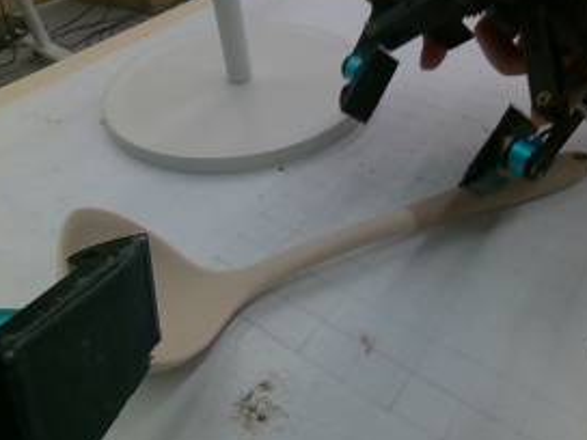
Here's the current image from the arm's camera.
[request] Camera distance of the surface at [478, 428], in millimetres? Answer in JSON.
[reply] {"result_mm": 180}
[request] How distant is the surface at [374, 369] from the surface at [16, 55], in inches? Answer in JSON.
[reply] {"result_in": 86.3}
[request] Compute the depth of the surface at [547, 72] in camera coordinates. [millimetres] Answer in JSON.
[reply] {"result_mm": 188}
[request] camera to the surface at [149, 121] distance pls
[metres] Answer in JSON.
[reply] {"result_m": 0.343}
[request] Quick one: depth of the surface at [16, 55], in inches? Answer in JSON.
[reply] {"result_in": 76.6}
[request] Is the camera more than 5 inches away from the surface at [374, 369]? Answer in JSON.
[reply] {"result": true}
